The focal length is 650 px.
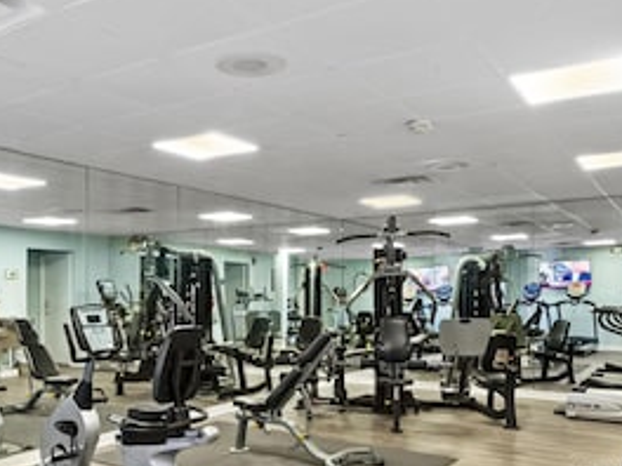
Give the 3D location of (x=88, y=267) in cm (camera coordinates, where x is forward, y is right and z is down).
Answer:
(663, -238, 37)

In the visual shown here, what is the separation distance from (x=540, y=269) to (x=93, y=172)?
35.3ft

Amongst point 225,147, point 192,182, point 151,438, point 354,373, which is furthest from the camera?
point 354,373

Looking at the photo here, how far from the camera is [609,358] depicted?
12.9 meters

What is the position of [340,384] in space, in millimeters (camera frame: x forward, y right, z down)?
(7327, 296, 1736)

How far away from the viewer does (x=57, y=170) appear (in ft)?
18.9

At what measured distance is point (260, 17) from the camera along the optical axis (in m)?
2.92

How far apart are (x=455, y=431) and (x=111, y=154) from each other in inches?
159

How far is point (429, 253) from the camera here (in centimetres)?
1476

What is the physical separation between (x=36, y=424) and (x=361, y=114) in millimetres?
4247

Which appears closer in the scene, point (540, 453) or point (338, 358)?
point (540, 453)

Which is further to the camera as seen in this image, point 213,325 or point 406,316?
point 213,325

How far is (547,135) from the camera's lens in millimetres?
5206

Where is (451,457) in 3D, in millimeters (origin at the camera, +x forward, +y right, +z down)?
(5192, 1074, 1792)

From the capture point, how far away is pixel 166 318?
6574 millimetres

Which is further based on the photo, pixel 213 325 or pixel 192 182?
pixel 213 325

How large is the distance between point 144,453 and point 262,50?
241 centimetres

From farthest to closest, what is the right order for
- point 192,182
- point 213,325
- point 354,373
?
point 354,373 → point 213,325 → point 192,182

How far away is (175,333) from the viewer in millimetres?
3923

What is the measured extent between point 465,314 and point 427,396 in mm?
1126

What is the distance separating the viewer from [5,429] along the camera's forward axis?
568 centimetres

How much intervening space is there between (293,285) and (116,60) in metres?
7.57

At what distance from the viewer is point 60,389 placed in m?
5.85
